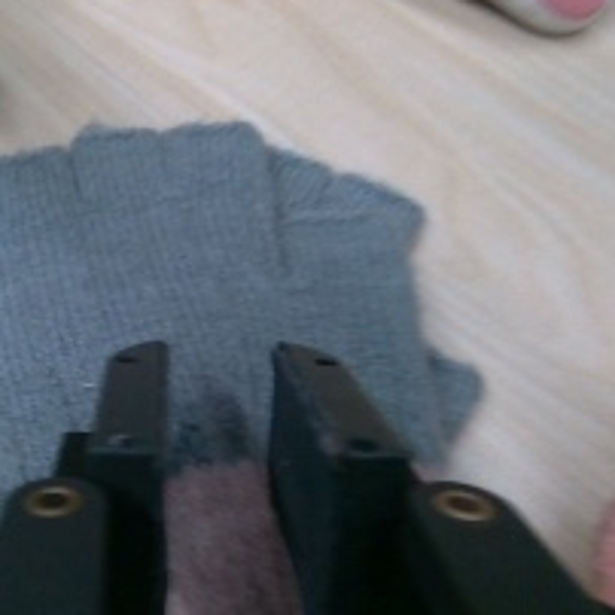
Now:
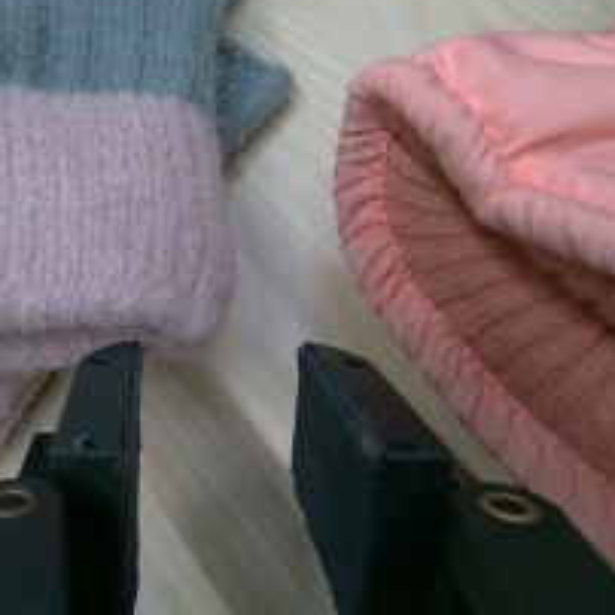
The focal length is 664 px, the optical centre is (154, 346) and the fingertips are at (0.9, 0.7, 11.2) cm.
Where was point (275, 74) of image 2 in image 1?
[467, 377]
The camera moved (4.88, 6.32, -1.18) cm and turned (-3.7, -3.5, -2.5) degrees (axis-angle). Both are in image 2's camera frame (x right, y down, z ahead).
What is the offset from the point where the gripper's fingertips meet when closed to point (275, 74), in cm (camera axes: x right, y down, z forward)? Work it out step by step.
Same point in image 1: (467, 377)
Lens distortion: small
With the camera's turn undone = (467, 377) rotated by (3.7, 3.5, 2.5) degrees = (517, 349)
Disparity in y = 349 - 74 = 275 px
Pixels from centre = 349 - 346 = 3 px
Depth = (focal length · move down - pixels from centre · move ahead) / disparity = (664 · 6.32 - 3 · (-1.18)) / 275 = (4196.48 - (-3.54)) / 275 = 4200.02 / 275 = 15.3 cm
Right of the camera = (x - centre x) · depth / focal length = (275 - 154) · 15.3 / 664 = 2.8 cm
Down from the camera = (y - centre y) · depth / focal length = (74 - 346) · 15.3 / 664 = -6.3 cm
Offset = (right, down, depth) - fingertips = (2.8, -6.3, 15.3) - (0.9, 0.7, 11.2) = (1.9, -7.0, 4.1) cm
Would closing now pinch that exact spot? no
